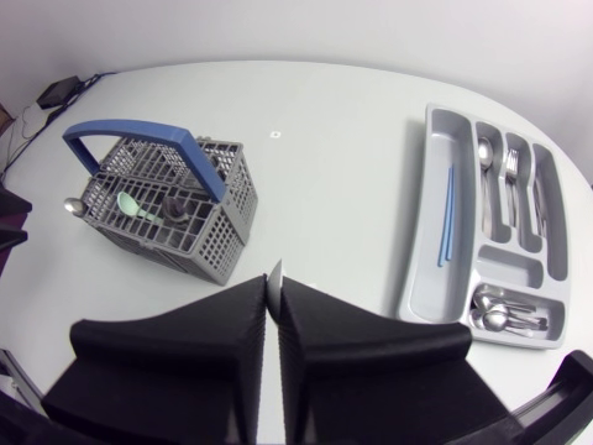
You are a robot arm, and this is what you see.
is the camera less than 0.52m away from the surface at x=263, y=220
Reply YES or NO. YES
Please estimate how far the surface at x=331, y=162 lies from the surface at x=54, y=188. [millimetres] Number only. 649
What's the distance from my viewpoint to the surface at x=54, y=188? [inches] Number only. 19.6
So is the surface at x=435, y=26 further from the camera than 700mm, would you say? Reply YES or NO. NO
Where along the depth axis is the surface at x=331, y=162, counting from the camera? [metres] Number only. 0.444
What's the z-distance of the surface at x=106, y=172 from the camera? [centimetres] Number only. 32.3
